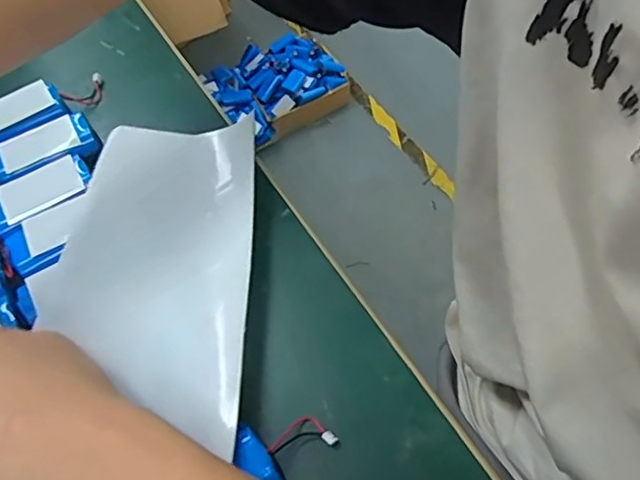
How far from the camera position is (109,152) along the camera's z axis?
0.386 m

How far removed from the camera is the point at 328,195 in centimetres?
122.2

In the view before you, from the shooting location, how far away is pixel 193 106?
1.508 feet

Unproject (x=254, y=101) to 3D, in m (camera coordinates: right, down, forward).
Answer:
(-0.144, -0.307, 1.282)

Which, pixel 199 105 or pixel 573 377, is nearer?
pixel 573 377

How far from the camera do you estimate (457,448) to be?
0.288 meters

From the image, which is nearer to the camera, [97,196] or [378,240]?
[97,196]

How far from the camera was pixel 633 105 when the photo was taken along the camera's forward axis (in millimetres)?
231

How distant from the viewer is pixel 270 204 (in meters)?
0.371

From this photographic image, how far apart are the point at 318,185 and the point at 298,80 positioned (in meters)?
0.243

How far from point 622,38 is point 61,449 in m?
0.264

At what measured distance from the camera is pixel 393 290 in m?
1.095

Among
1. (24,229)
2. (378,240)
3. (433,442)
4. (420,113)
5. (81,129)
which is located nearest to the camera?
(433,442)

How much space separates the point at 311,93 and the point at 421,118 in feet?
0.827

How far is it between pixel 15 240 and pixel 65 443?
193 mm

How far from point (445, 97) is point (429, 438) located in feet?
3.601

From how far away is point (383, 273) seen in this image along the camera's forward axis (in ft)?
3.664

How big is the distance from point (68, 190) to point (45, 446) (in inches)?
8.23

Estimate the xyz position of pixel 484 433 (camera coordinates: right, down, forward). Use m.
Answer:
(0.133, 0.155, 0.449)

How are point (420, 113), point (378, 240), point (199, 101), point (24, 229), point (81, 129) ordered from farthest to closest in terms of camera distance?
1. point (420, 113)
2. point (378, 240)
3. point (199, 101)
4. point (81, 129)
5. point (24, 229)

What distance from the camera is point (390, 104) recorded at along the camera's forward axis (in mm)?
1308

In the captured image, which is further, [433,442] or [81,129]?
[81,129]

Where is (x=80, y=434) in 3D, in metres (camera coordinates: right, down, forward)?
(-0.088, 0.072, 0.215)
